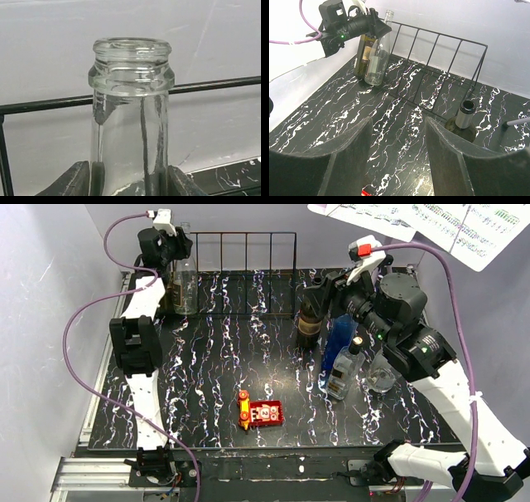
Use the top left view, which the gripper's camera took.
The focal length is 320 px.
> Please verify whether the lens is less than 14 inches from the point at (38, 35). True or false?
True
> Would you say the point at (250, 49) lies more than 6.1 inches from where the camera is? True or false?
True
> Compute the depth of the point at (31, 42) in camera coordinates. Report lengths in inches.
7.6 inches
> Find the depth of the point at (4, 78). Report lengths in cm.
20.7 centimeters
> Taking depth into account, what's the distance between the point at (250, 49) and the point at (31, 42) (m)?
0.162 meters
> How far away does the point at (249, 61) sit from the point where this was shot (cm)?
26.3 centimeters
